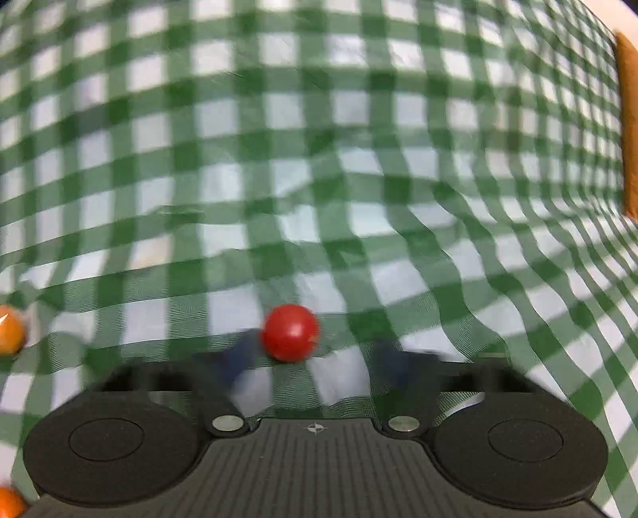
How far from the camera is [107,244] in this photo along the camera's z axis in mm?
197

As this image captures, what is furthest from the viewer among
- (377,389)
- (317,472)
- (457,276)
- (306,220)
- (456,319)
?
(306,220)

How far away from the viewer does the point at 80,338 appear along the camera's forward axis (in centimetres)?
14.4

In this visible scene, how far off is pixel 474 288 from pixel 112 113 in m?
0.325

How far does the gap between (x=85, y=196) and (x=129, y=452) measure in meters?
0.260

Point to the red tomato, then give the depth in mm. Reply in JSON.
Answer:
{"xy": [290, 333], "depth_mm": 141}

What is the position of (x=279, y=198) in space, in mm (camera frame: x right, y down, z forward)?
(-30, -55, 227)

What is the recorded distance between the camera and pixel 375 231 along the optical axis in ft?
0.711

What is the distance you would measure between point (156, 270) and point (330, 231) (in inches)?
4.95

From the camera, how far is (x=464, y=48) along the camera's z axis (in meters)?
0.217

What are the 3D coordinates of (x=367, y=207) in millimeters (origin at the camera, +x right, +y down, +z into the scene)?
(38, -48, 226)

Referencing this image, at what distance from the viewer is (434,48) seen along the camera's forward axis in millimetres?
215

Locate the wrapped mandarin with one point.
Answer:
(10, 331)

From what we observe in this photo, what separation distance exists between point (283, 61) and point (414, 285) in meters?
0.206

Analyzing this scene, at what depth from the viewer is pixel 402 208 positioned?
23.3cm

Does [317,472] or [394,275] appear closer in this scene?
[317,472]

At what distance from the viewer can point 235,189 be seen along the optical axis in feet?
0.748

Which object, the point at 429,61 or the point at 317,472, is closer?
the point at 317,472

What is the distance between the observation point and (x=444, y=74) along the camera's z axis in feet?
0.743
